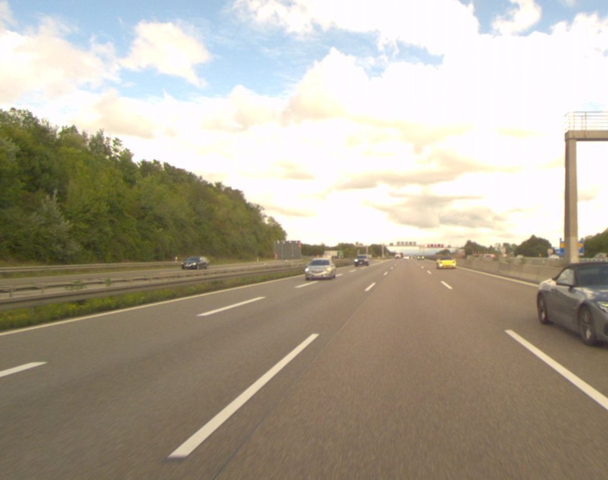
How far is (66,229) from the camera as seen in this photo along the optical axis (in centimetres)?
4664

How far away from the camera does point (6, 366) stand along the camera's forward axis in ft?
30.0

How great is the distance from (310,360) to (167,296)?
14.3m

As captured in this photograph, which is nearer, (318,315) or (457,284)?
(318,315)

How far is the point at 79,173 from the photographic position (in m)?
54.2

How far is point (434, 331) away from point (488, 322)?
5.25ft

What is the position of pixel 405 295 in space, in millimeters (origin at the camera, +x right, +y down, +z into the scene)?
(4276, 2275, 19238)

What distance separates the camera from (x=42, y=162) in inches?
2114

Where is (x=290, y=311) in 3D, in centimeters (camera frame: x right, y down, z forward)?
(-24, 221, 1506)

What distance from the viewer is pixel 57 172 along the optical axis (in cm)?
5547

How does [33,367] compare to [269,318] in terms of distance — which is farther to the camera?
[269,318]

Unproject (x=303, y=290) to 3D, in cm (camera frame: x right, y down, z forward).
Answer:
(24, 249, 2413)

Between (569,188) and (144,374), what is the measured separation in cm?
2349

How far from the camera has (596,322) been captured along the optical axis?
8.75 meters

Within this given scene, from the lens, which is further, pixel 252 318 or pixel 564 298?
pixel 252 318

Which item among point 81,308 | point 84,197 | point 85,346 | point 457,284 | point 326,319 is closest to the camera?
point 85,346

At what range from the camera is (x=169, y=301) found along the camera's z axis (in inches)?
827

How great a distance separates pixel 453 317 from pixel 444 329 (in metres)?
2.03

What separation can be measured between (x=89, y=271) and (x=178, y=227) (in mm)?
34419

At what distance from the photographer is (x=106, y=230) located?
5464cm

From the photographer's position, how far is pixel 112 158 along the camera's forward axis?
80.8 meters

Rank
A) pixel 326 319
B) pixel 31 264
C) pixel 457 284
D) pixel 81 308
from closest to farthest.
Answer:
pixel 326 319, pixel 81 308, pixel 457 284, pixel 31 264

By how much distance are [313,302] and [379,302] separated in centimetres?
253
